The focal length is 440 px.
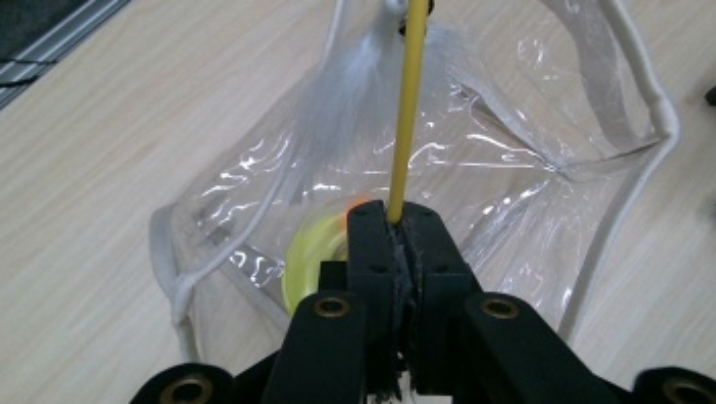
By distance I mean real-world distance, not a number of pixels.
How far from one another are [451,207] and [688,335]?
20.4 cm

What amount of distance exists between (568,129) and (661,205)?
9.8 cm

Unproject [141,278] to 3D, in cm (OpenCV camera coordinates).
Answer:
(-16.6, 5.9, 33.5)

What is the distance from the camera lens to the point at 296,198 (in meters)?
0.352

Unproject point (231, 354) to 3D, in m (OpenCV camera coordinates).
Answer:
(-0.094, 0.113, 0.323)

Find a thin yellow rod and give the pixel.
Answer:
(413, 94)

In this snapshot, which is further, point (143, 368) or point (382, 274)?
point (143, 368)

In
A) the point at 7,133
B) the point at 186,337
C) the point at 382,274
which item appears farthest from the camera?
the point at 7,133

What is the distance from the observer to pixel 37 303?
0.328 meters

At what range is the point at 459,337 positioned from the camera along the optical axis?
7.5 centimetres

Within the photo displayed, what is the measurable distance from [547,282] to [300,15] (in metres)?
0.306

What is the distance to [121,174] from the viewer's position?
35.5 centimetres

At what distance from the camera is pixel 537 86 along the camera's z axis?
385mm

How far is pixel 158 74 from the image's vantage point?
1.240 ft

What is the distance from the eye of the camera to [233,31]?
39.0 centimetres

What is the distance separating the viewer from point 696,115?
0.387m

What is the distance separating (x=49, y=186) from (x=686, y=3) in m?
0.576

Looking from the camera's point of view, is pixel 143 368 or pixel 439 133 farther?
pixel 439 133

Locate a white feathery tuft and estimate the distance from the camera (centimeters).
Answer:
(362,88), 37.0 centimeters
